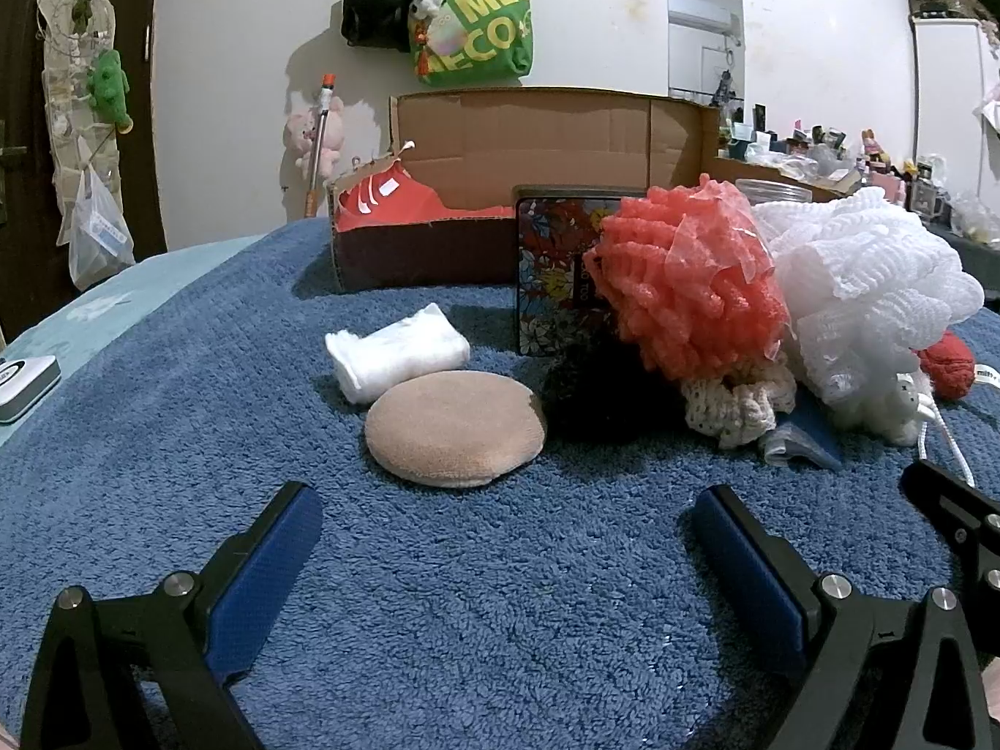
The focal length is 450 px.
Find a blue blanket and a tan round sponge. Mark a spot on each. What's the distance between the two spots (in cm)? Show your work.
Blue blanket: pixel (530, 650), depth ≈ 7.4 cm
Tan round sponge: pixel (445, 429), depth ≈ 12.2 cm
Gap in the image plane ≈ 4.3 cm
Depth gap = 12.2 - 7.4 = 4.8 cm
Distance = √(gap in the image plane² + depth gap²) = √(4.3² + 4.8²) = 6.4 cm
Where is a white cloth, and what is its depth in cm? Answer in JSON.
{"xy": [417, 346], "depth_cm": 15.5}
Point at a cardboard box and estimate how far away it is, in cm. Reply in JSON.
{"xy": [490, 141], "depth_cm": 44.6}
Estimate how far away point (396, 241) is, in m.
0.238
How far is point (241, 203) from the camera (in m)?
1.236
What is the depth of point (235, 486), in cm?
11.1
